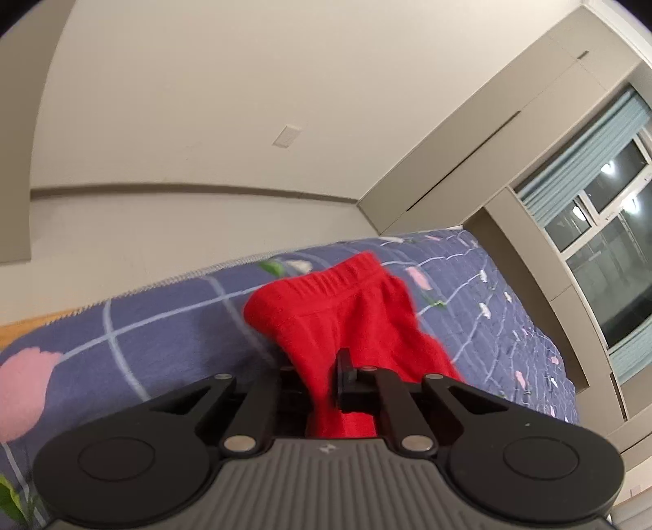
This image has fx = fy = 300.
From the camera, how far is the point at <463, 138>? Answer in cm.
Approximately 151.2cm.
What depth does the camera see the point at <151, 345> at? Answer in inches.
Approximately 4.5in.
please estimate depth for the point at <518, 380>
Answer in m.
Approximately 0.476m.
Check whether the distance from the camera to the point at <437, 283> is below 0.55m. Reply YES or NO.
YES.
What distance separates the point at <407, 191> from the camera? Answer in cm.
Approximately 176.9cm.
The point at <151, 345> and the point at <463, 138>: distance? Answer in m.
Approximately 1.871m.
